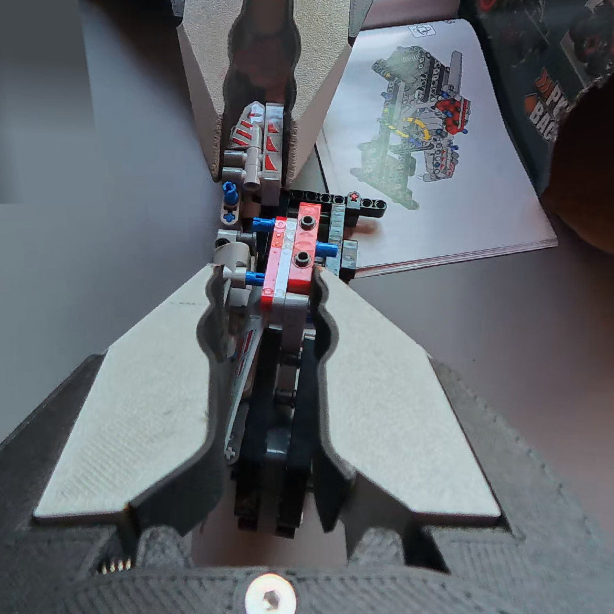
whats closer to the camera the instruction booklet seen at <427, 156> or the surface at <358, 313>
The surface at <358, 313>
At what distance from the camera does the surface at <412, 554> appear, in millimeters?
Approx. 67 millimeters
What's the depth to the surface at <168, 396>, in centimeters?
Approx. 8.1 centimeters
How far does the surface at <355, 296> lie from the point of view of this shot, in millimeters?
Approx. 118 millimeters
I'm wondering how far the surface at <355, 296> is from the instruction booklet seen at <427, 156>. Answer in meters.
Approx. 0.201 meters
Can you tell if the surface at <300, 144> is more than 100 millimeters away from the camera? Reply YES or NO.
YES
